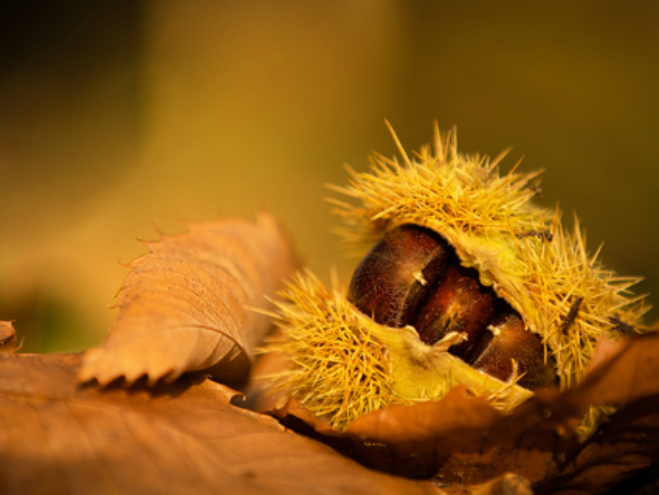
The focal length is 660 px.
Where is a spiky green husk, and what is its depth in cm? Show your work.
Position in the image: (484, 244)
Endpoints: (270, 346), (596, 253)
Size in the image = sqrt((596 - 270)^2 + (346 - 253)^2) = 339 px
Physical size: about 6.6 cm
Distance = focal length * physical size / size in the image = 660 * 6.6 / 339 = 12.8 cm
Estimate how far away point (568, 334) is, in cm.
12.2
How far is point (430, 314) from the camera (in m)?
0.128
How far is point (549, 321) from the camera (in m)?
0.122
